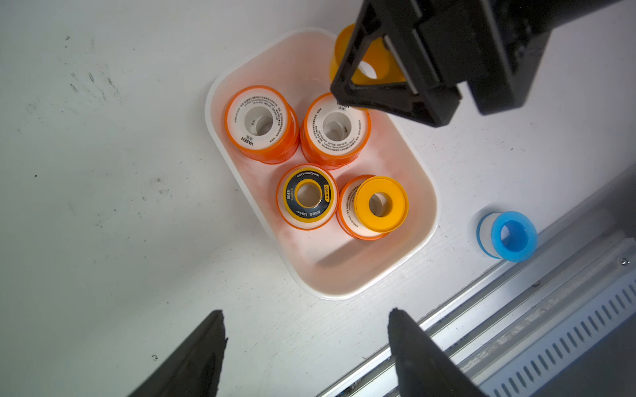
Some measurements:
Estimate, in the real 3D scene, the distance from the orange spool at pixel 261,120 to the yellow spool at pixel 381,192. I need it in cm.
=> roughly 15.1 centimetres
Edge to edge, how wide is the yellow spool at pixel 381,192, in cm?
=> roughly 5.6 centimetres
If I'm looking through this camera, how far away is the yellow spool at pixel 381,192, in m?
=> roughly 0.240 metres
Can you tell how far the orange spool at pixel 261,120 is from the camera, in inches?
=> roughly 9.8 inches
